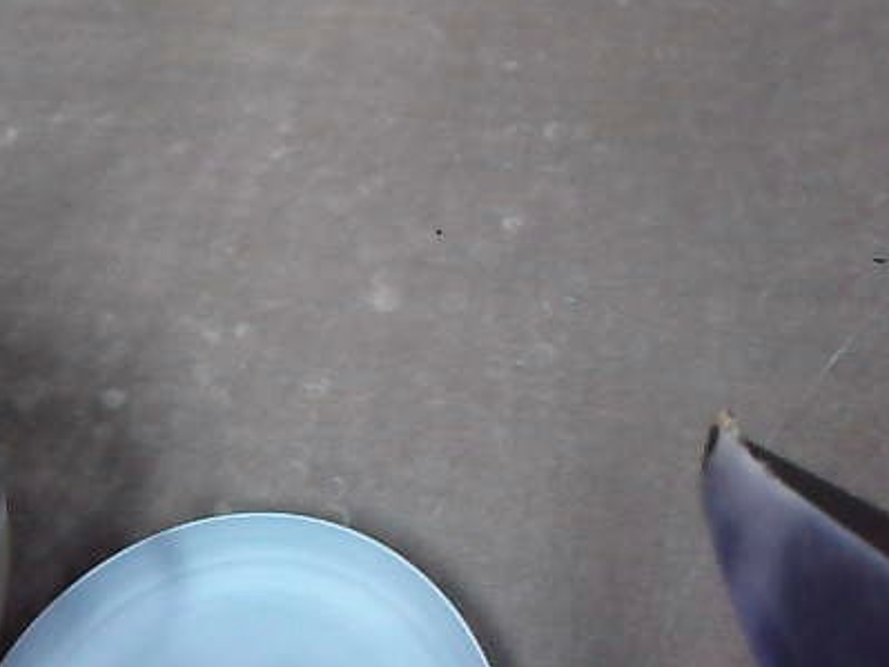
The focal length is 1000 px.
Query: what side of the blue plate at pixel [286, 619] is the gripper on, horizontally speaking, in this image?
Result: right
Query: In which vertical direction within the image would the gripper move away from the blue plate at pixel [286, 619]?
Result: up
